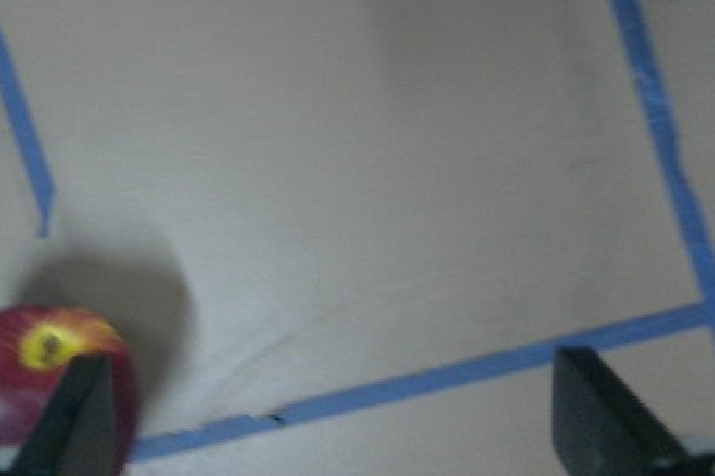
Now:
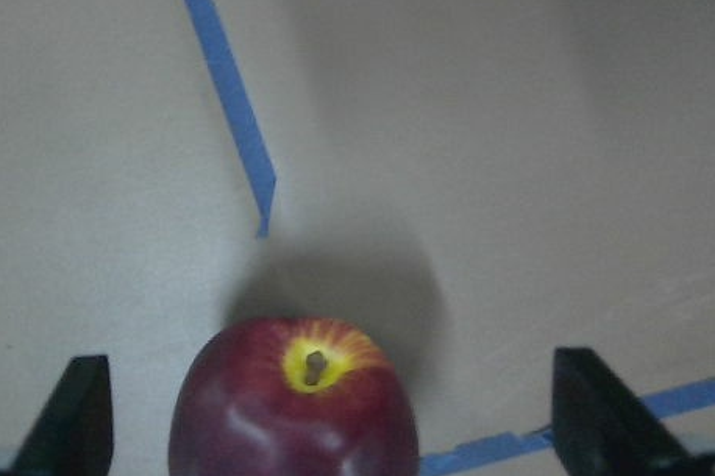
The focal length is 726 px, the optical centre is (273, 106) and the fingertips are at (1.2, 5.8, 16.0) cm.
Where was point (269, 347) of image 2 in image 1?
[12, 329]
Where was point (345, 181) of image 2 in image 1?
[112, 193]
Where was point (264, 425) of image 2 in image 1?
out of view
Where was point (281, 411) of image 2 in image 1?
[14, 383]
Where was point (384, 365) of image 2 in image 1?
[112, 350]
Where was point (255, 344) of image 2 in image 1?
[0, 326]
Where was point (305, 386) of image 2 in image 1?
[37, 362]
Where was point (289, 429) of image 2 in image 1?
[19, 399]
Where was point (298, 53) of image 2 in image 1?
[74, 82]
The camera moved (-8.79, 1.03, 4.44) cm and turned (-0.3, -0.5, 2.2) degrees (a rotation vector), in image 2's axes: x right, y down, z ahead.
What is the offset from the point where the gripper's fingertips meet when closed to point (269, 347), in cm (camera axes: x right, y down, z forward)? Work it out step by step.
Same point in image 1: (12, 329)
Lens distortion: small
Without the rotation = (12, 329) rotated by (0.3, 0.5, -2.2) degrees = (28, 334)
Disparity in x = 28 - 269 = -241 px
Pixels from centre = 28 - 273 = -245 px
Depth = (focal length * move right - pixels from centre * move ahead) / disparity = (726 * (-8.79) - (-245) * 4.44) / (-241) = (-6381.54 - (-1087.8)) / (-241) = -5293.74 / (-241) = 22.0 cm
Right of the camera = (x - centre x) * depth / focal length = (269 - 273) * 22.0 / 726 = -0.1 cm
Down from the camera = (y - centre y) * depth / focal length = (347 - 106) * 22.0 / 726 = 7.3 cm
From the fingertips = (right, down, depth) - fingertips = (-0.1, 7.3, 22.0) - (1.2, 5.8, 16.0) = (-1.3, 1.5, 6.0) cm
Between the fingers? no
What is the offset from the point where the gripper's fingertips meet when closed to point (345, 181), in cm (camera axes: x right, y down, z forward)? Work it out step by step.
Same point in image 1: (112, 193)
Lens distortion: small
Without the rotation = (112, 193) rotated by (0.3, 0.5, -2.2) degrees = (122, 195)
Disparity in x = 122 - 345 = -223 px
Pixels from centre = 122 - 273 = -151 px
Depth = (focal length * move right - pixels from centre * move ahead) / disparity = (726 * (-8.79) - (-151) * 4.44) / (-223) = (-6381.54 - (-670.44)) / (-223) = -5711.1 / (-223) = 25.6 cm
Right of the camera = (x - centre x) * depth / focal length = (345 - 273) * 25.6 / 726 = 2.5 cm
Down from the camera = (y - centre y) * depth / focal length = (181 - 106) * 25.6 / 726 = 2.6 cm
From the fingertips = (right, down, depth) - fingertips = (2.5, 2.6, 25.6) - (1.2, 5.8, 16.0) = (1.3, -3.2, 9.6) cm
Between the fingers? no
